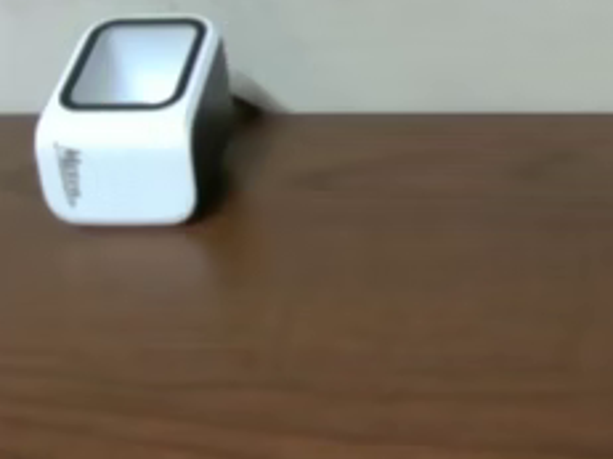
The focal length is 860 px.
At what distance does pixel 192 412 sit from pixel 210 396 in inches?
0.43

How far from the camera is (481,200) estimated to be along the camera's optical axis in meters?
0.49

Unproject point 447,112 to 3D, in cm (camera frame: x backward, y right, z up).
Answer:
(-60.5, 10.1, 8.3)

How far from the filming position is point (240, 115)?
2.095 ft

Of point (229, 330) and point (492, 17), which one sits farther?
point (492, 17)

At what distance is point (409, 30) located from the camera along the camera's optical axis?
0.57 m

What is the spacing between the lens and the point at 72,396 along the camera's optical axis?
0.39 m

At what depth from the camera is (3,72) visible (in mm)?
657

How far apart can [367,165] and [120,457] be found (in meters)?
0.26

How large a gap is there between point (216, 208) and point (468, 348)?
19.9 cm

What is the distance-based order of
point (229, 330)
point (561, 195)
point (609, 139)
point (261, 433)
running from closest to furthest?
1. point (261, 433)
2. point (229, 330)
3. point (561, 195)
4. point (609, 139)

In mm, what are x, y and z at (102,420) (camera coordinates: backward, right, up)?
(-374, -81, -79)

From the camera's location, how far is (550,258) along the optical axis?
17.14 inches

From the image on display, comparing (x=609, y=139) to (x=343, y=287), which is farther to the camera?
(x=609, y=139)

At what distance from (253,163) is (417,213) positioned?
0.429 ft

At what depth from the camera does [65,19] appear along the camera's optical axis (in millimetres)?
624

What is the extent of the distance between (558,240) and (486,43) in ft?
0.58

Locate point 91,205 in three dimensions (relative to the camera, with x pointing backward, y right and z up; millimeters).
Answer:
(-499, -113, 13)

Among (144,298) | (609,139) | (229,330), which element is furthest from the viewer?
(609,139)

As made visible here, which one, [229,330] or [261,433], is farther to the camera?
[229,330]

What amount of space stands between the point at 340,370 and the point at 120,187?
178mm

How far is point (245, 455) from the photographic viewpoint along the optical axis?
34.4 cm

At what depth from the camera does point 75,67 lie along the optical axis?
1.689 ft
